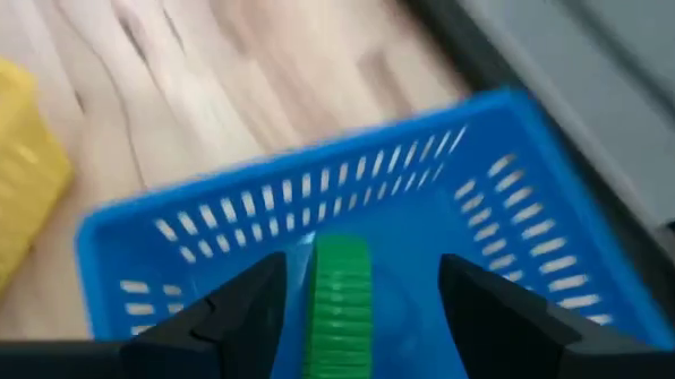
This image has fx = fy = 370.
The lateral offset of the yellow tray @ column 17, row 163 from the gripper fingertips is twelve centimetres to the left.
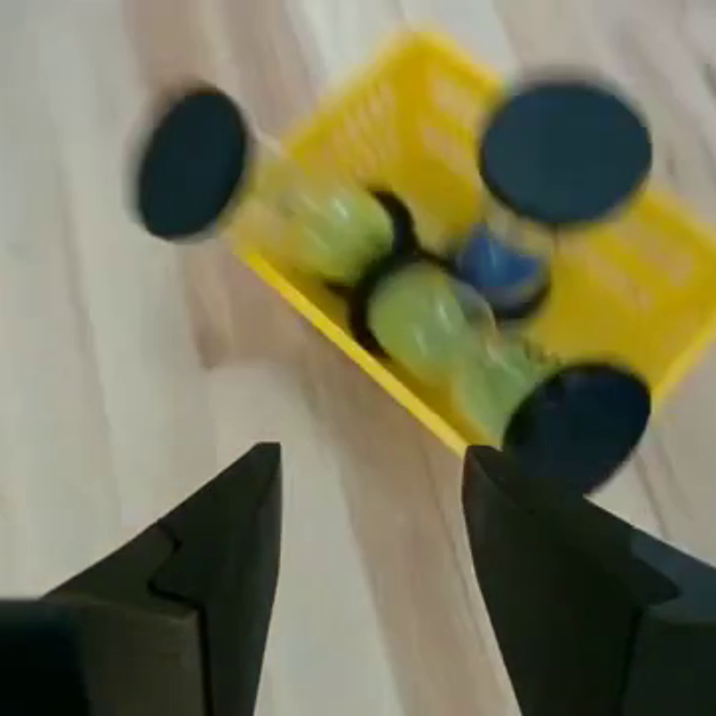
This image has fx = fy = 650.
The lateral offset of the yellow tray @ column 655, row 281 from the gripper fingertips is twelve centimetres to the right.
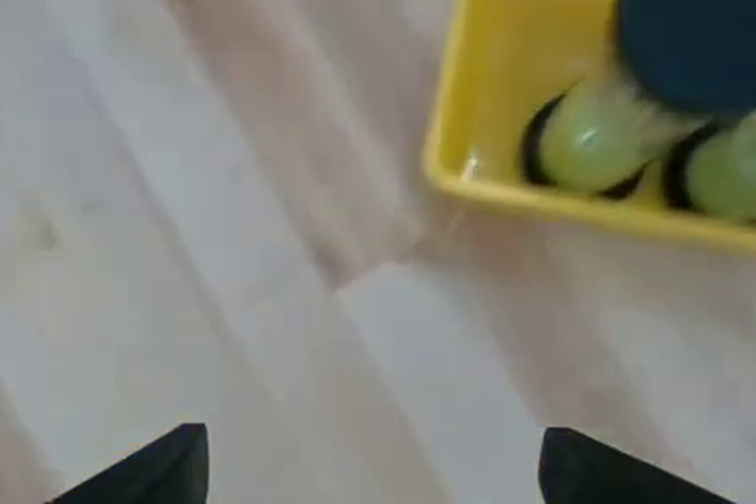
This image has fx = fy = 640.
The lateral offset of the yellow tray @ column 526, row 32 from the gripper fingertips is seven centimetres to the right.
